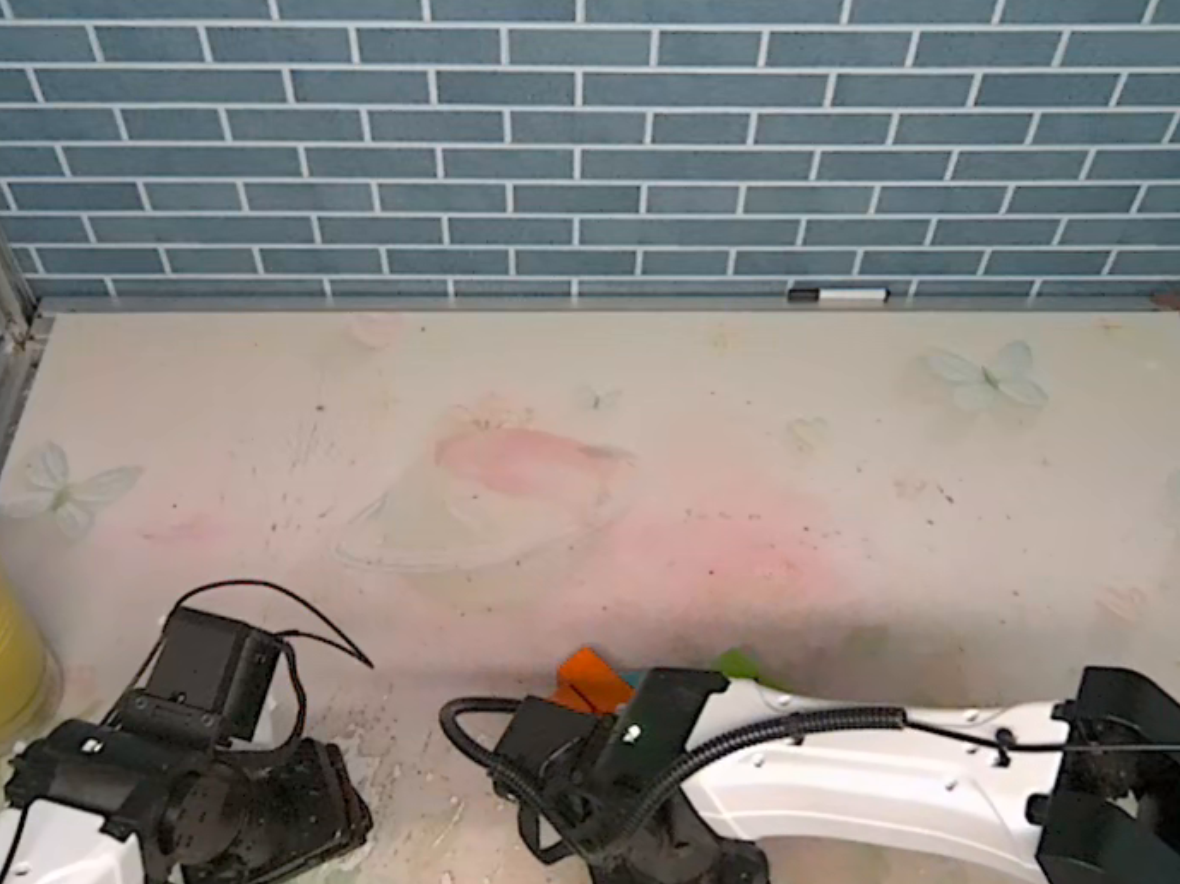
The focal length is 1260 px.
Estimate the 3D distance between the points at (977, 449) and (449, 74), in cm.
57.5
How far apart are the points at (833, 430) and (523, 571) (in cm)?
31.8
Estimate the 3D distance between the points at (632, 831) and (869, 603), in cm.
45.7
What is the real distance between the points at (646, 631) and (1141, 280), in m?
0.645
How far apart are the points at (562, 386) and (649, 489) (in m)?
0.142
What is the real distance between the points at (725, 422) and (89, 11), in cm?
64.1
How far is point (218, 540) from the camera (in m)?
1.064
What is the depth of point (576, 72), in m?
1.075
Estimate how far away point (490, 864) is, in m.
0.889
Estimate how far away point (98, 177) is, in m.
1.153
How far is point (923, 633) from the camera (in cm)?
100.7
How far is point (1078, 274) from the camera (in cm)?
125.7
